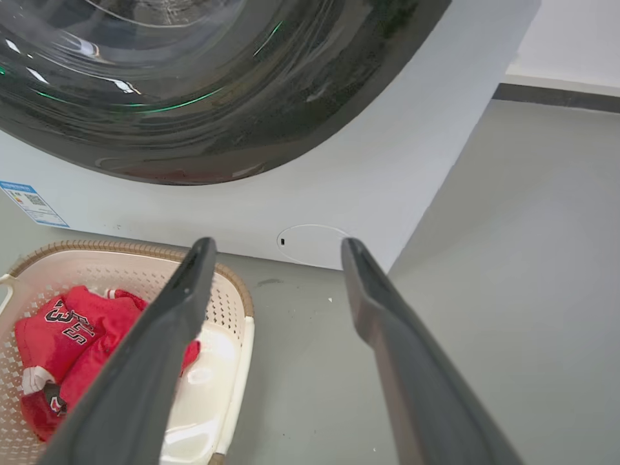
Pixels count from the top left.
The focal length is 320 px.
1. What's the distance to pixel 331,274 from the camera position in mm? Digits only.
519
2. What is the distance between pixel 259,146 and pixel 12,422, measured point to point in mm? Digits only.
418
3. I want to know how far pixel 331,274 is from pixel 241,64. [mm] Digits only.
358
